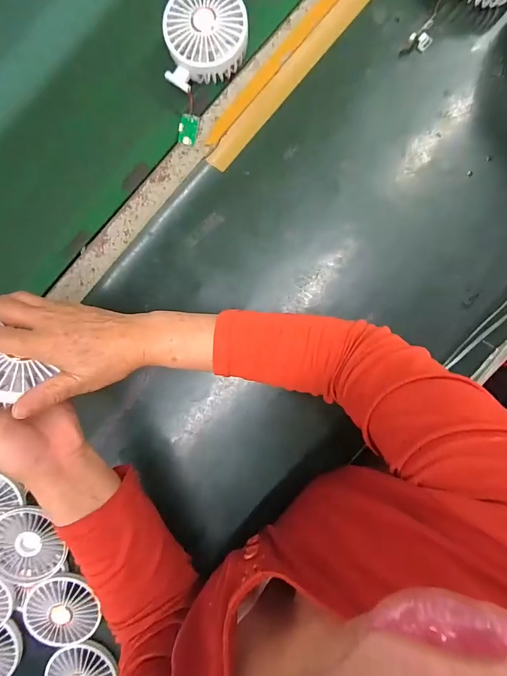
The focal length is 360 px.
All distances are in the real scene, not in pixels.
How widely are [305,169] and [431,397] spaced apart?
0.951 ft

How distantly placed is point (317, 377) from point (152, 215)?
0.266 metres

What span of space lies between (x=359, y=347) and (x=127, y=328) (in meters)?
0.212

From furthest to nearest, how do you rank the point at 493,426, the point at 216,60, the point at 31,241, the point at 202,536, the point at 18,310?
1. the point at 31,241
2. the point at 202,536
3. the point at 216,60
4. the point at 18,310
5. the point at 493,426

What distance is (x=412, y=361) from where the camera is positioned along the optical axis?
293 millimetres

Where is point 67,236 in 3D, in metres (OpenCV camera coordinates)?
(-0.245, -0.133, 0.477)

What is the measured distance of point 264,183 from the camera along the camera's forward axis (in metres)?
0.418

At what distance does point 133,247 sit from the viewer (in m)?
0.418

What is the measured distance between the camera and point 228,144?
413mm

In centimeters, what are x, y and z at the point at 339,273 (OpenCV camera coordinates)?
(10.1, -7.6, 42.5)

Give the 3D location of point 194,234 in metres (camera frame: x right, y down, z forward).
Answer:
(-0.068, -0.120, 0.421)

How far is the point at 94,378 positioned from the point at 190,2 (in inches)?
15.79

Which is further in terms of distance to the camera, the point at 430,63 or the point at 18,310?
the point at 430,63

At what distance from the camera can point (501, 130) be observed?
395 mm

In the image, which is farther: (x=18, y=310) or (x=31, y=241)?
(x=31, y=241)

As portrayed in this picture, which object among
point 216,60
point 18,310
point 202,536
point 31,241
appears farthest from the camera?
point 31,241

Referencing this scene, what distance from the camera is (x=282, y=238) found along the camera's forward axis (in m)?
0.423

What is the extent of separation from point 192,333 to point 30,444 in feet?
0.546

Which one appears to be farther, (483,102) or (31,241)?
(31,241)

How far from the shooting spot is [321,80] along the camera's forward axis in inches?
15.92

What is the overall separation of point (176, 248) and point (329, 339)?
208 millimetres

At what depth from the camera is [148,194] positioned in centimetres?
42.3

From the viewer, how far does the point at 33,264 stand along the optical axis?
48.0cm
